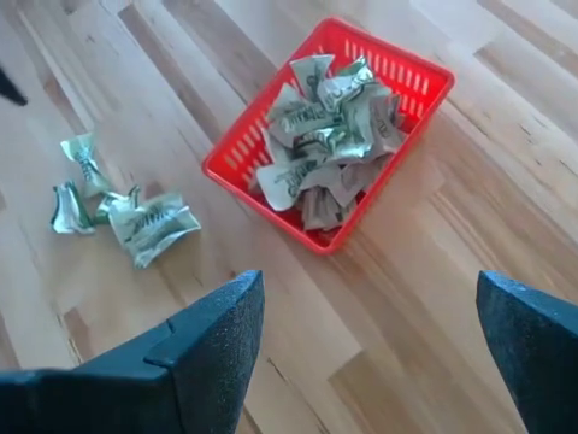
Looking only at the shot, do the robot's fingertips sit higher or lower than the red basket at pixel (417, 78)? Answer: lower
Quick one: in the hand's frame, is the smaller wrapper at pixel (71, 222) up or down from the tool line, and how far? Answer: 6.3 cm down
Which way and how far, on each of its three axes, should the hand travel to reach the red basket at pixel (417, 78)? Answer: 4.5 cm right, 5.0 cm up, 20.8 cm forward
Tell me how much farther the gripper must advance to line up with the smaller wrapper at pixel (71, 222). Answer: about 20.9 cm
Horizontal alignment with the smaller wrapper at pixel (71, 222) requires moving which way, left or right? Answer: left
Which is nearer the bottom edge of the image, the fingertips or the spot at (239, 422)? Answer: the spot at (239, 422)
